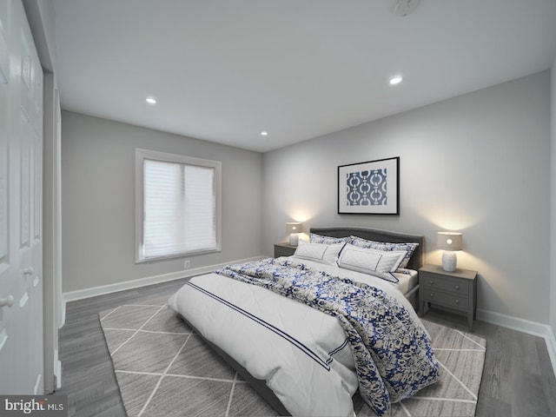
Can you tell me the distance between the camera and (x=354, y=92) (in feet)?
9.18

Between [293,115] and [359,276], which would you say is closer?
[359,276]

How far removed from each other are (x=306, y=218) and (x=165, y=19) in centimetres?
355

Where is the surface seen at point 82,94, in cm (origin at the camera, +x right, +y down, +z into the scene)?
(-227, -132, 280)

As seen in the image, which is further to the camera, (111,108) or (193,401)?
(111,108)

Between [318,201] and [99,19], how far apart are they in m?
3.59

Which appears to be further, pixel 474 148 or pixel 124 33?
pixel 474 148

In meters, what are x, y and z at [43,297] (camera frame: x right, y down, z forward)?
(-1.49, 0.57, 1.54)

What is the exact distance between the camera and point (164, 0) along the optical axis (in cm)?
158

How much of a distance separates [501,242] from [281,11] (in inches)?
122

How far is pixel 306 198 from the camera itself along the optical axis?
4637mm

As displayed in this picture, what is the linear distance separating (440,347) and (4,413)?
2.84 metres

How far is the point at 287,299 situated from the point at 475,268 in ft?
7.60

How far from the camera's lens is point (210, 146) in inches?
184

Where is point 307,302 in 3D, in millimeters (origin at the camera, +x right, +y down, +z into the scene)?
(234, 737, 1891)

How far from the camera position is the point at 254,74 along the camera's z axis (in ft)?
7.94

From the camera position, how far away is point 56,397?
3.92ft

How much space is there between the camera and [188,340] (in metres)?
2.31

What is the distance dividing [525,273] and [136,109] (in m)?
4.91

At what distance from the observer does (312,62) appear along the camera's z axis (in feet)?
7.34

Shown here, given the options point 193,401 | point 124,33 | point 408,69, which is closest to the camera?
point 193,401

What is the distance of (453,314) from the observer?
9.53 ft

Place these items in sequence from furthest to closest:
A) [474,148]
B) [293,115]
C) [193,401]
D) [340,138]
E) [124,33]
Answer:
1. [340,138]
2. [293,115]
3. [474,148]
4. [124,33]
5. [193,401]
